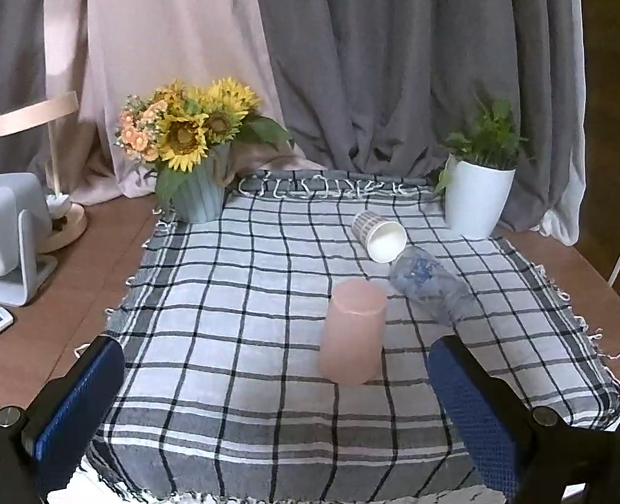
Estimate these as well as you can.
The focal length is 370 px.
| camera-nearest of point (218, 432) and point (483, 101) | point (218, 432) |
| the checked cloth located at (220, 367) distance from lens (centimetres) | 40.8 |
| distance from camera to the pink cup (centimetres) | 36.1 |
| distant one of point (359, 164), the sunflower vase | point (359, 164) |
| nearer item, the white patterned paper cup located at (378, 236) vs point (29, 374) | point (29, 374) |
